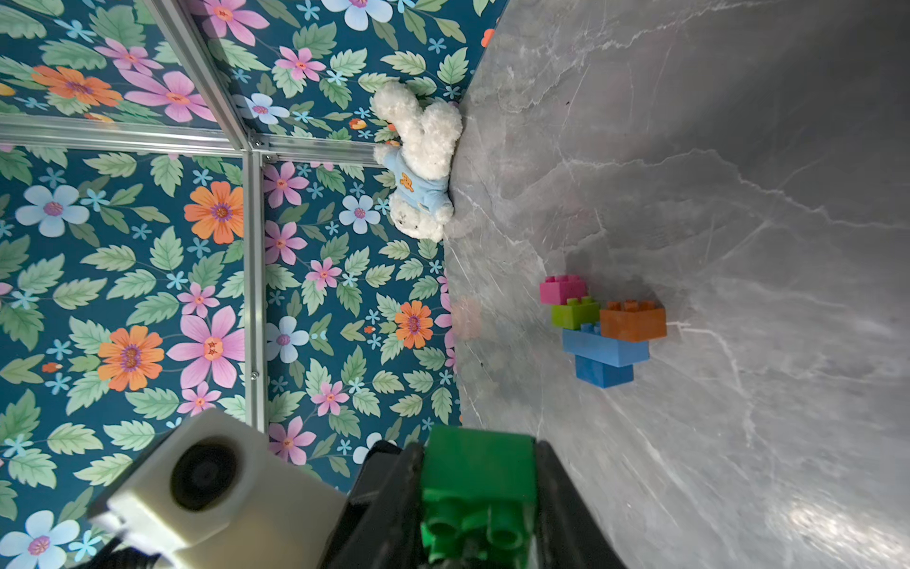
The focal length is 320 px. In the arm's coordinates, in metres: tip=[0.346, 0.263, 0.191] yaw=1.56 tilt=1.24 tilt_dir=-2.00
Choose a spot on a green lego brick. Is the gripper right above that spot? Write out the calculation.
Green lego brick: at (476, 469)
Going straight down, the gripper lands at: (811, 380)
Error right in the picture ≈ 0.012 m, after correcting for the viewing angle (in raw pixels, the point is left of the landing spot)
Error up in the picture ≈ 0.005 m, after correcting for the viewing angle (in raw pixels, the point is below the landing spot)
Picture right, in the arm's axes = (cos(yaw), sin(yaw)) = (cos(1.56), sin(1.56)) = (0.011, 1.000)
Picture up, in the arm's axes = (-sin(yaw), cos(yaw)) = (-1.000, 0.011)
Move = error right × picture right + error up × picture up = 0.012 × (0.011, 1.000) + 0.005 × (-1.000, 0.011) = (-0.005, 0.012) m
Target = tip + move = (0.346, 0.263) + (-0.005, 0.012) = (0.341, 0.275) m
Length of the move = √((-0.005)² + 0.012²) = 0.013 m
Lined up (within 0.02 m)? 0.013 < 0.02, so yes
